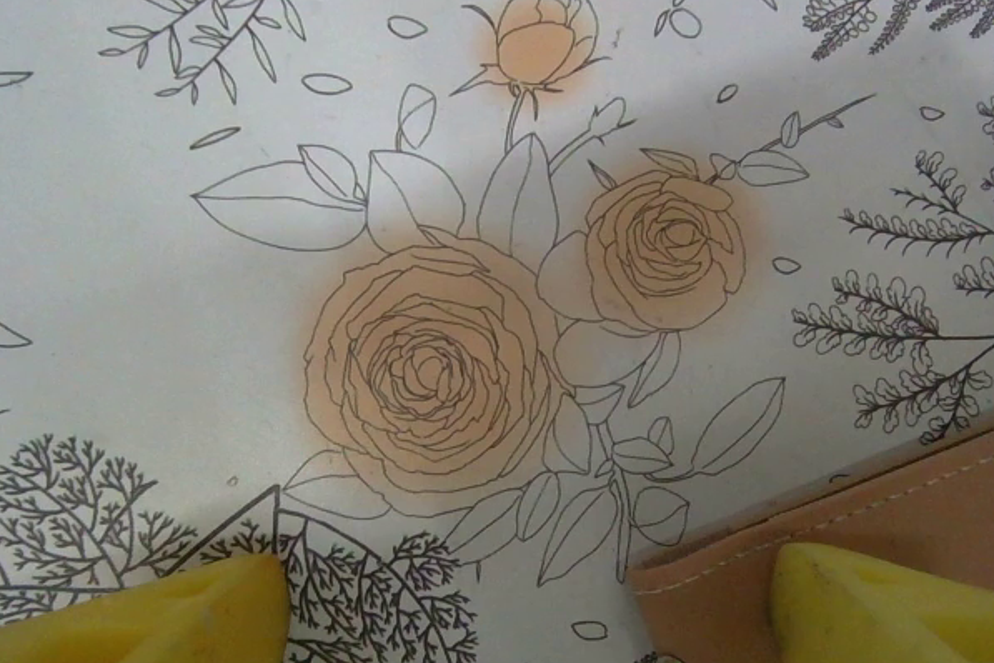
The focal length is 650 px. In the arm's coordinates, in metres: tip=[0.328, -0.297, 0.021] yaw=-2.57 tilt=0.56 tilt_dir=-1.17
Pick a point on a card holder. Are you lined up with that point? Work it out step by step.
Card holder: at (958, 515)
Spot straight below the gripper: (526, 574)
Error right in the picture ≈ 0.065 m
Error up in the picture ≈ 0.008 m
Picture right, in the arm's axes = (cos(yaw), sin(yaw)) = (cos(-2.57), sin(-2.57)) = (-0.841, -0.541)
Picture up, in the arm's axes = (-sin(yaw), cos(yaw)) = (0.541, -0.841)
Move = error right * picture right + error up * picture up = 0.065 * (-0.841, -0.541) + 0.008 * (0.541, -0.841) = (-0.050, -0.042) m
New position = tip + move = (0.328, -0.297) + (-0.050, -0.042) = (0.278, -0.339) m
Length of the move = sqrt((-0.050)^2 + (-0.042)^2) = 0.065 m
Lined up (within 0.02 m)? 0.065 >= 0.02, so no
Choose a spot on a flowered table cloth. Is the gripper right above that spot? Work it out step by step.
Flowered table cloth: at (437, 277)
Spot straight below the gripper: (526, 574)
Error right in the picture ≈ -0.014 m
Error up in the picture ≈ 0.046 m
Picture right, in the arm's axes = (cos(yaw), sin(yaw)) = (cos(-2.57), sin(-2.57)) = (-0.841, -0.541)
Picture up, in the arm's axes = (-sin(yaw), cos(yaw)) = (0.541, -0.841)
Move = error right * picture right + error up * picture up = -0.014 * (-0.841, -0.541) + 0.046 * (0.541, -0.841) = (0.037, -0.031) m
New position = tip + move = (0.328, -0.297) + (0.037, -0.031) = (0.365, -0.328) m
Length of the move = sqrt(0.037^2 + (-0.031)^2) = 0.048 m
Lined up (within 0.02 m)? 0.048 >= 0.02, so no
